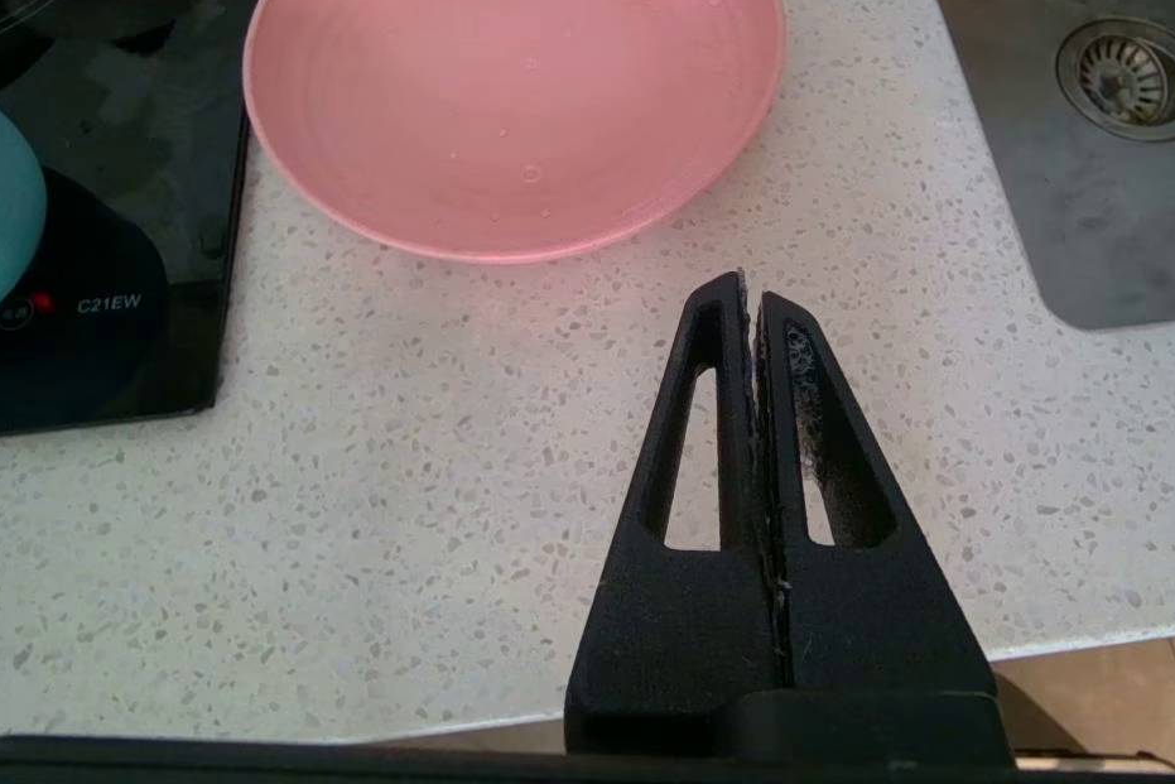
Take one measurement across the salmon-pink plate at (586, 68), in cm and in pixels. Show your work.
Real size ≈ 20.2 cm
Edge pixels: (245, 68), (780, 68)
Size in pixels = 780 − 245 = 535 px
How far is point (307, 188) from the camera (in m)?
0.288
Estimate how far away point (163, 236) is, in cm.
30.1
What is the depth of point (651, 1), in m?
0.357
